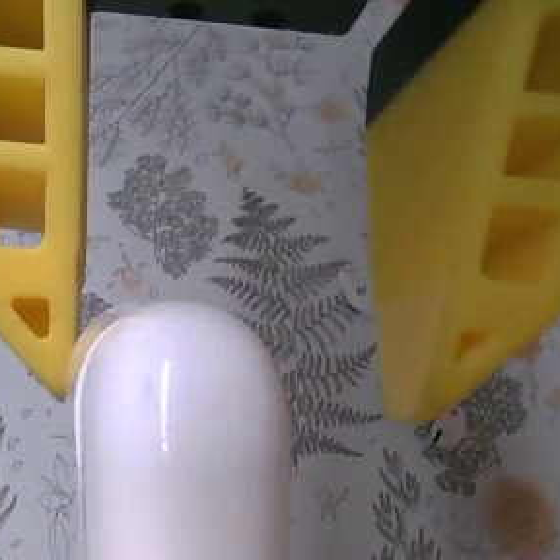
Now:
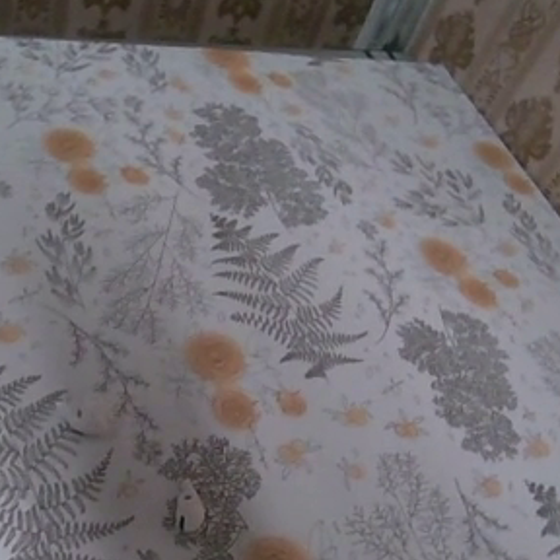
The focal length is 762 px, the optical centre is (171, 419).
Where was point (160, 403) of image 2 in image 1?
hidden
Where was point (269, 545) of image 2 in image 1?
[516, 487]
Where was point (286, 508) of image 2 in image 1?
[545, 455]
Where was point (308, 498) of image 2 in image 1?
out of view
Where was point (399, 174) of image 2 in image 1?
out of view
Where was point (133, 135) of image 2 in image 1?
out of view
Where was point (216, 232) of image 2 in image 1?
hidden
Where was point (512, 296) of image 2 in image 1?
out of view
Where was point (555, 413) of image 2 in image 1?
out of view
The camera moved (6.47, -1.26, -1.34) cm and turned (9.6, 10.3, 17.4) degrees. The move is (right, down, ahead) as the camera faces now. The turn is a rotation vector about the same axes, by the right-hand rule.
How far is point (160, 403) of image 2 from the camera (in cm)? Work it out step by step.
In image 1: hidden, so can't triangulate
Depth ≈ 45.8 cm
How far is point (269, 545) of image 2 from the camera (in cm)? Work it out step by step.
In image 1: (516, 487)
Lens distortion: small
With the camera's turn undone = (516, 487) rotated by (-9.6, -10.3, -17.4) degrees = (391, 526)
Parallax in x = 391 − 269 = 122 px
Pixels from centre = 391 − 171 = 220 px
Depth = (focal length × move right − pixels from centre × move ahead) / parallax = (762 × 6.47 − 220 × (-1.34)) / 122 = (4930.14 − (-294.8)) / 122 = 5224.94 / 122 = 42.8 cm
